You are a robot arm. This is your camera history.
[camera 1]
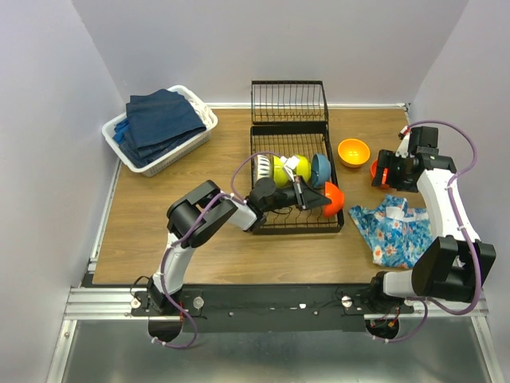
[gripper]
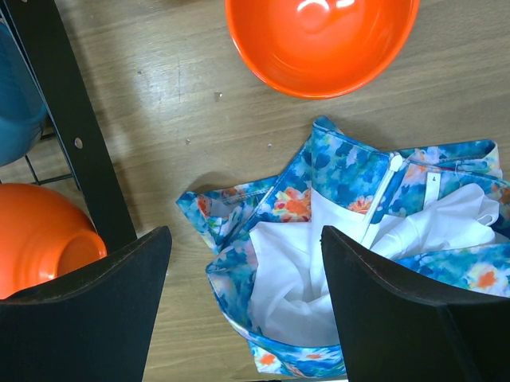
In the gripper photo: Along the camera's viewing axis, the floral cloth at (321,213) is 23.9 cm out.
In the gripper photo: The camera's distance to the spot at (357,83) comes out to 19.1 cm.
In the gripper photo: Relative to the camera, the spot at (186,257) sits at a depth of 31.1 cm.
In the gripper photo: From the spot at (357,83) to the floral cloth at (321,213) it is 9.7 cm.
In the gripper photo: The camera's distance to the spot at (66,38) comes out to 23.1 cm.
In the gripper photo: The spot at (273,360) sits 29.1 cm from the camera.
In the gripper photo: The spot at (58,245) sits 19.6 cm from the camera.
